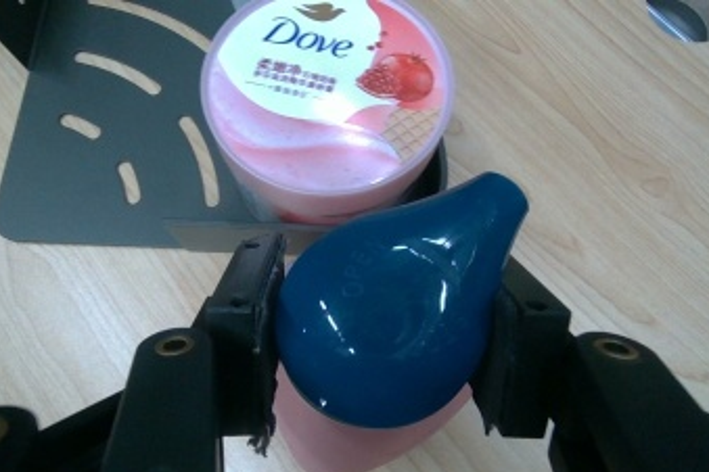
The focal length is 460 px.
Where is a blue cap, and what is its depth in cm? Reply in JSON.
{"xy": [396, 314], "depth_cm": 8.1}
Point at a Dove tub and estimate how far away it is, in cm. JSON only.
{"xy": [327, 99], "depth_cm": 16.9}
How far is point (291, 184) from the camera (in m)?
0.161
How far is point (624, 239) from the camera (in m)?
0.231
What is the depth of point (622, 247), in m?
0.230
